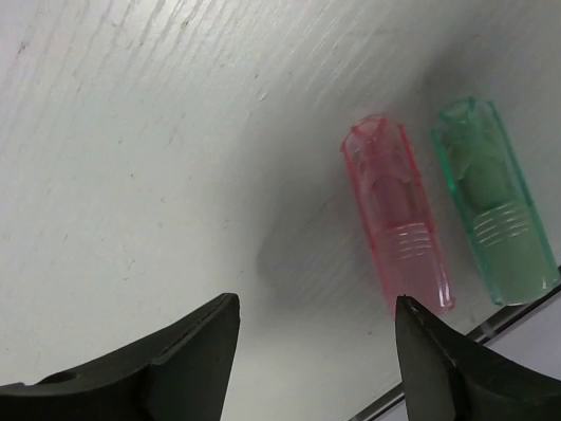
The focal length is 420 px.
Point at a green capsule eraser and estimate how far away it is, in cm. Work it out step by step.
Pixel: (491, 196)
Edges: (460, 214), (527, 188)
Size in the image = √((527 - 460)² + (214 - 188)²) = 72 px
Real size ≈ 2.3 cm
Distance = focal length × real size / size in the image = 420 × 2.3 / 72 = 13.4 cm
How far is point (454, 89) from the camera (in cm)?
12.8
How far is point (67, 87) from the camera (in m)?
0.129
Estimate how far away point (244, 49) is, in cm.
12.2
